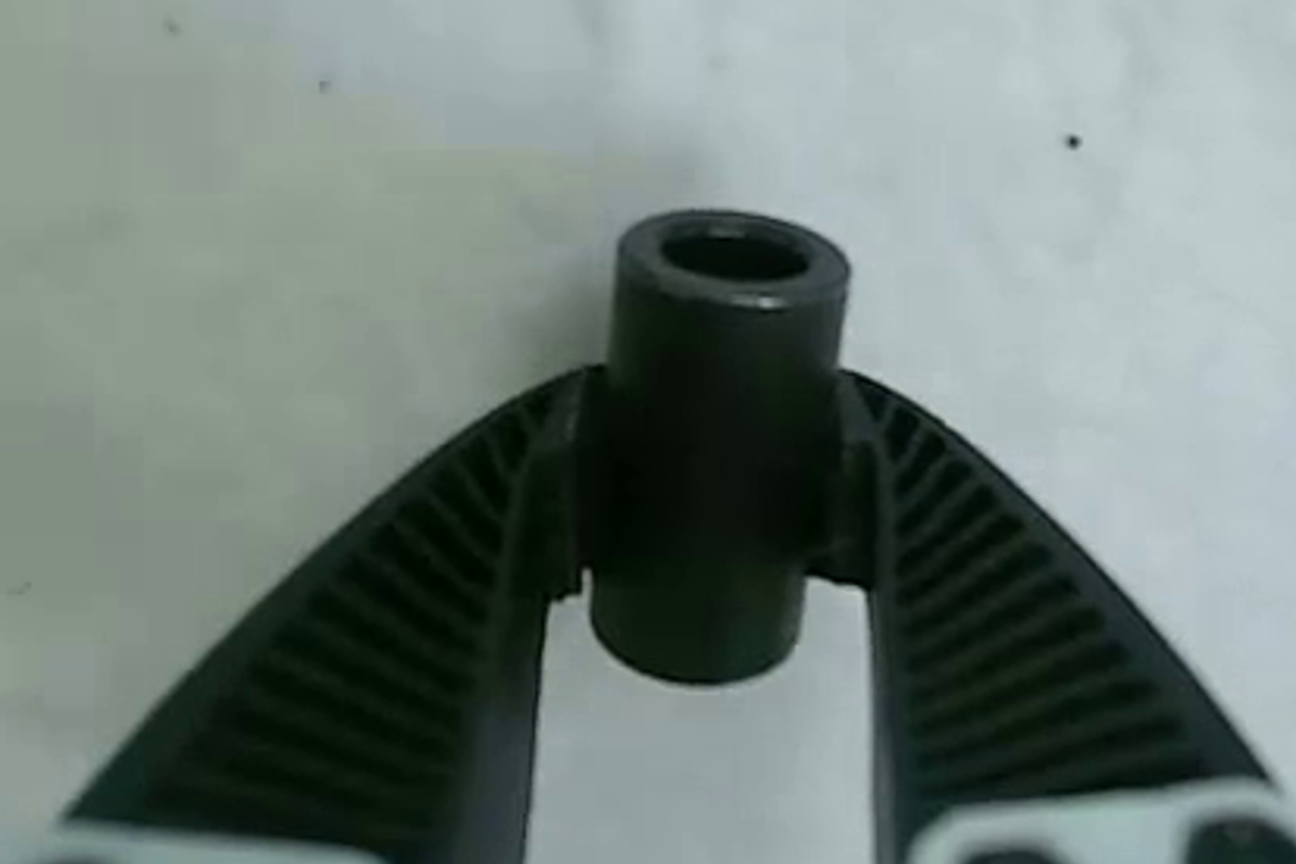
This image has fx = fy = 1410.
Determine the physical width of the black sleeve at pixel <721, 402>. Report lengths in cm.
~2.0 centimetres.
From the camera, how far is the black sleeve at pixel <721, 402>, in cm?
~11.3 centimetres.
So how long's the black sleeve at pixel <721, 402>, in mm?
~41 millimetres.
